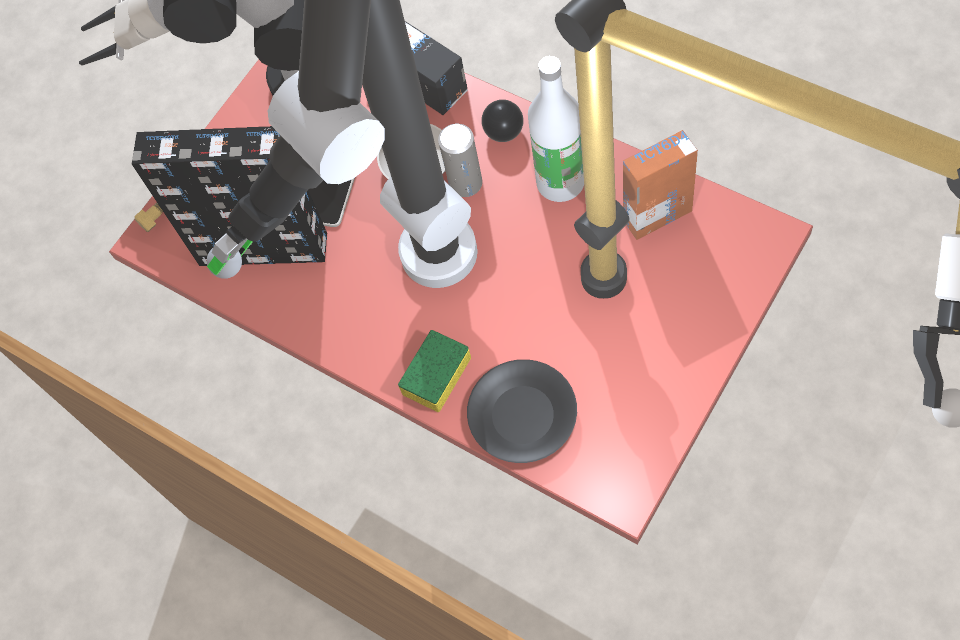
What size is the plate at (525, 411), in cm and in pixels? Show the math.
True size ≈ 15.6 cm
Opposite edges: (467, 411), (576, 411)
Size in the image = 576 - 467 = 109 px
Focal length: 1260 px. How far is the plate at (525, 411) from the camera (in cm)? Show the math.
Distance from the camera = focal length · true size / size in the image = 1260 · 15.6 / 109 = 180.3 cm
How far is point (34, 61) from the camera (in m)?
3.288
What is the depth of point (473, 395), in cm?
181.3
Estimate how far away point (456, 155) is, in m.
1.865
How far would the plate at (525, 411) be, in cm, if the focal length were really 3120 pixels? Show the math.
Distance from the camera = focal length · true size / size in the image = 3120 · 15.6 / 109 = 446.5 cm
